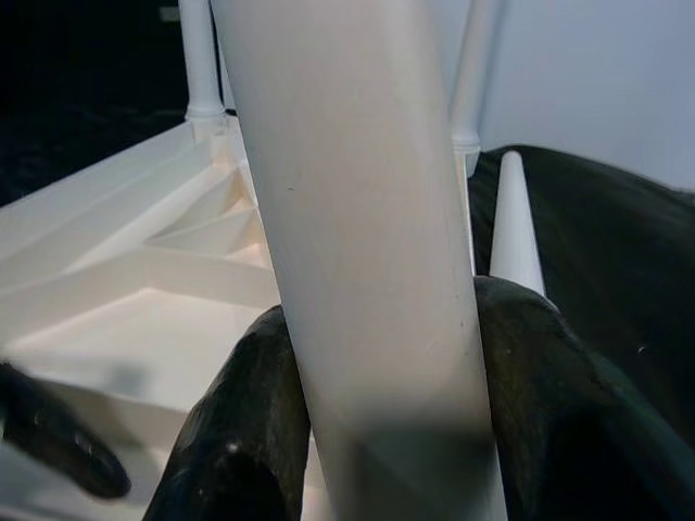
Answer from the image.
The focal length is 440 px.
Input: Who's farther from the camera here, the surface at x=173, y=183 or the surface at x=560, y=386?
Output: the surface at x=173, y=183
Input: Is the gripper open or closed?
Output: Partly open
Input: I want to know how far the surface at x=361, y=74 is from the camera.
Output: 6.3cm
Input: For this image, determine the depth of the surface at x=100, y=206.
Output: 32.8cm
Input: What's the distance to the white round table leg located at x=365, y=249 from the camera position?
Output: 6.7cm
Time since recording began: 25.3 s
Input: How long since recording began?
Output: It has been 25.3 s since recording began.
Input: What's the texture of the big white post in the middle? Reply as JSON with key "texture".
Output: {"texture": "smooth"}
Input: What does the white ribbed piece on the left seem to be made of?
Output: Plastic
